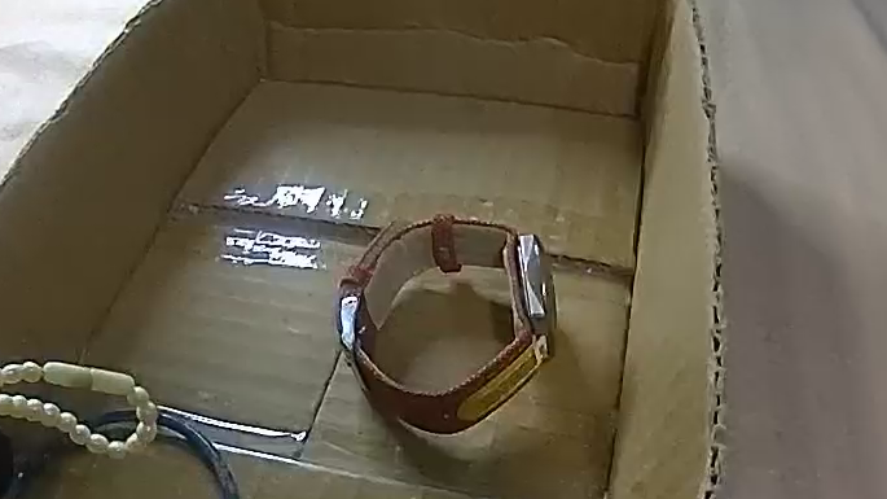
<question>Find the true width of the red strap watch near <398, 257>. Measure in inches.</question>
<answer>2.2in</answer>
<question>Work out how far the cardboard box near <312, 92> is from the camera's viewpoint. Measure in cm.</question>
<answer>29.9cm</answer>
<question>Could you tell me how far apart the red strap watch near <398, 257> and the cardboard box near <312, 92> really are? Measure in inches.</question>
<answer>4.4in</answer>
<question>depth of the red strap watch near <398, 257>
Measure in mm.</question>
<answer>224mm</answer>
